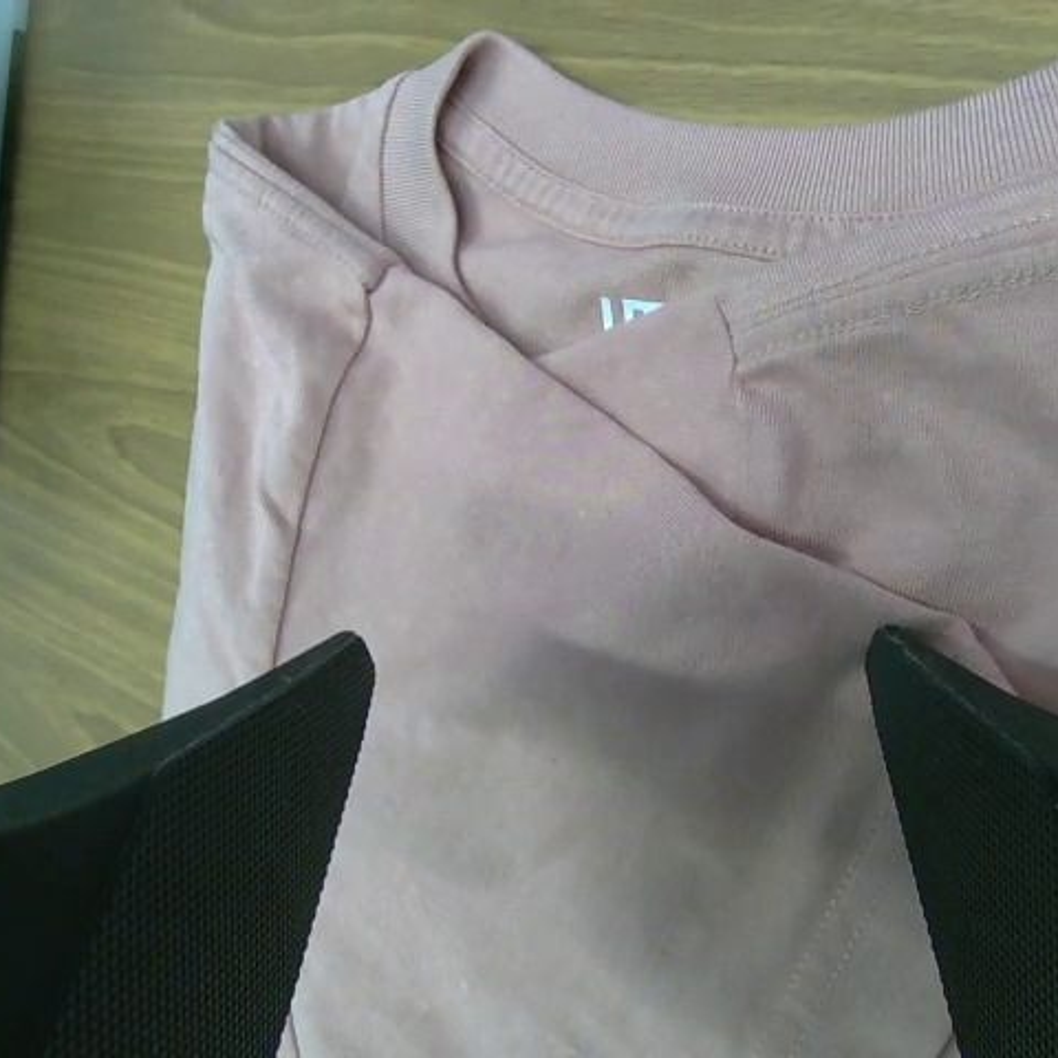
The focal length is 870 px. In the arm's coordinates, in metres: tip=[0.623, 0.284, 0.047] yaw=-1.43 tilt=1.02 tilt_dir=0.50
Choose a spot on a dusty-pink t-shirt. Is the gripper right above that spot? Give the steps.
Dusty-pink t-shirt: at (607, 406)
Going straight down, the gripper lands at: (683, 638)
Gap right in the picture ≈ -0.016 m
Gap up in the picture ≈ 0.048 m
Picture right, in the arm's axes = (cos(yaw), sin(yaw)) = (cos(-1.43), sin(-1.43)) = (0.140, -0.990)
Picture up, in the arm's axes = (-sin(yaw), cos(yaw)) = (0.990, 0.140)
Move = gap right · picture right + gap up · picture up = -0.016 · (0.140, -0.990) + 0.048 · (0.990, 0.140) = (0.045, 0.023) m
Target = tip + move = (0.623, 0.284) + (0.045, 0.023) = (0.668, 0.307) m
Distance to move = √(0.045² + 0.023²) = 0.051 m
Lined up (within 0.02 m)? 0.051 ≥ 0.02, so no
